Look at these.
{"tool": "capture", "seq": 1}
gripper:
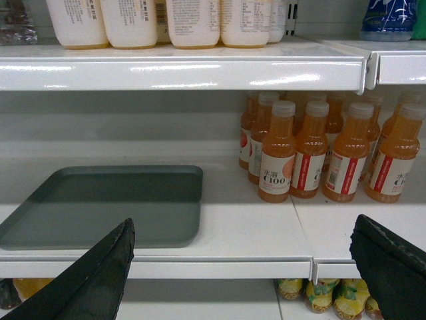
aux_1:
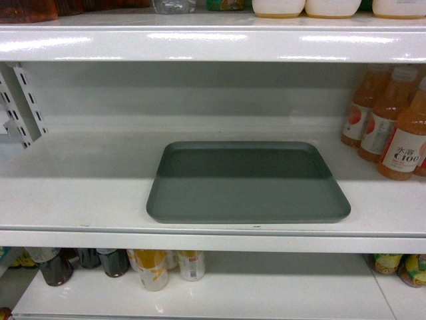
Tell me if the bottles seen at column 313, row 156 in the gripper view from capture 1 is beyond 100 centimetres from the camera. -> No.
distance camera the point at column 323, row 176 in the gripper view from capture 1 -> The distance from the camera to the point at column 323, row 176 in the gripper view from capture 1 is 57.0 centimetres.
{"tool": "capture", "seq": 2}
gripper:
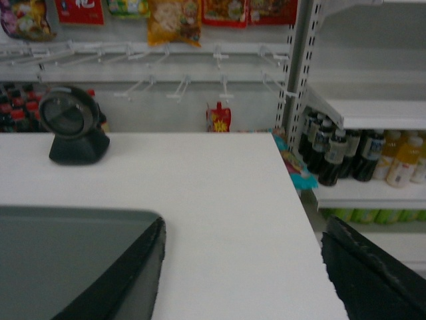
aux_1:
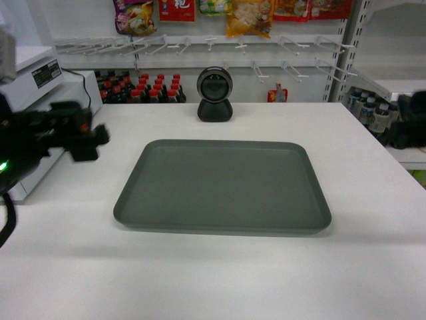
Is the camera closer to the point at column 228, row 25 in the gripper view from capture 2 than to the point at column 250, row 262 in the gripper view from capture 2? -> No.
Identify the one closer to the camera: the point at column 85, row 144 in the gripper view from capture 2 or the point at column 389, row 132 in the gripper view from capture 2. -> Of the point at column 85, row 144 in the gripper view from capture 2 and the point at column 389, row 132 in the gripper view from capture 2, the shallower in depth is the point at column 85, row 144 in the gripper view from capture 2.
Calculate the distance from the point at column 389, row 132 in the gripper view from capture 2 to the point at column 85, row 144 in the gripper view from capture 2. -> In the real scene, the point at column 389, row 132 in the gripper view from capture 2 and the point at column 85, row 144 in the gripper view from capture 2 are separated by 93.1 centimetres, point to point.
